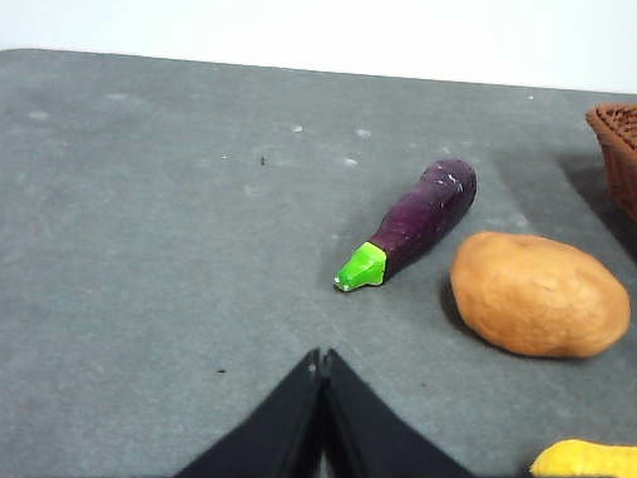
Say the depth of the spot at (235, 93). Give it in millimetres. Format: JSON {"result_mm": 626}
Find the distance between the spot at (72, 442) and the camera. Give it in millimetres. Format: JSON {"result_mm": 239}
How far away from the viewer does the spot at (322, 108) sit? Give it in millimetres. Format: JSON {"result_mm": 610}
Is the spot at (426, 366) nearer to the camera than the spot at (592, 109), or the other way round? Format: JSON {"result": "spot at (426, 366)"}
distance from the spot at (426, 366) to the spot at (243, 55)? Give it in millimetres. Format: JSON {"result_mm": 527}
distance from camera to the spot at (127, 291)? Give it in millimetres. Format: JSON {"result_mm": 325}
